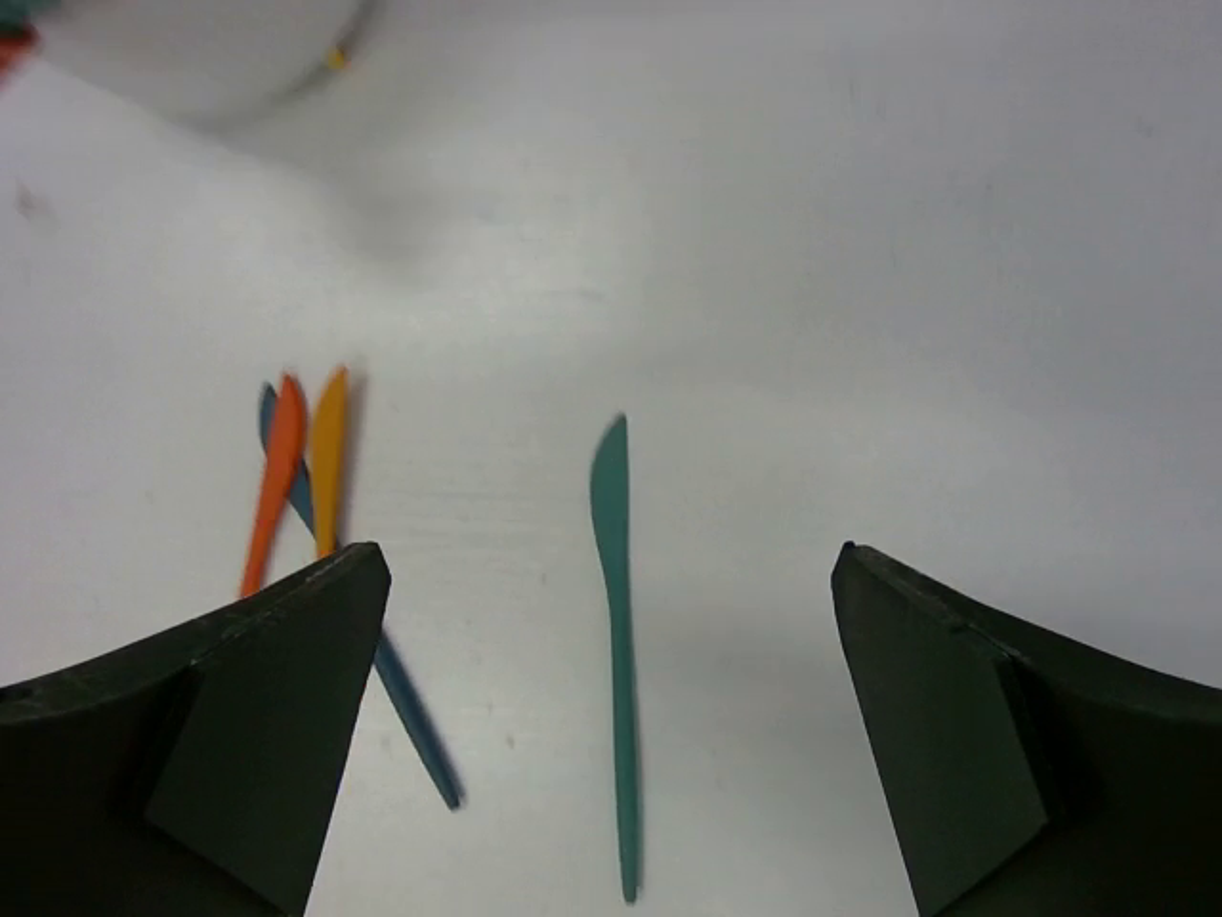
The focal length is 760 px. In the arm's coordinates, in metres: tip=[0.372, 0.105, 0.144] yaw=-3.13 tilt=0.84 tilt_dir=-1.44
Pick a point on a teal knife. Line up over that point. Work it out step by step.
Teal knife: at (615, 652)
Spot straight below the gripper: (661, 502)
Gap right in the image ≈ -0.019 m
Gap up in the image ≈ -0.058 m
Image right, in the arm's axes = (cos(yaw), sin(yaw)) = (cos(-3.13), sin(-3.13)) = (-1.000, -0.012)
Image up, in the arm's axes = (-sin(yaw), cos(yaw)) = (0.012, -1.000)
Move = gap right × image right + gap up × image up = -0.019 × (-1.000, -0.012) + (-0.058) × (0.012, -1.000) = (0.018, 0.058) m
New position = tip + move = (0.372, 0.105) + (0.018, 0.058) = (0.390, 0.163) m
Length of the move = √(0.018² + 0.058²) = 0.061 m
Lined up before moving (within 0.02 m)? 0.061 ≥ 0.02, so no
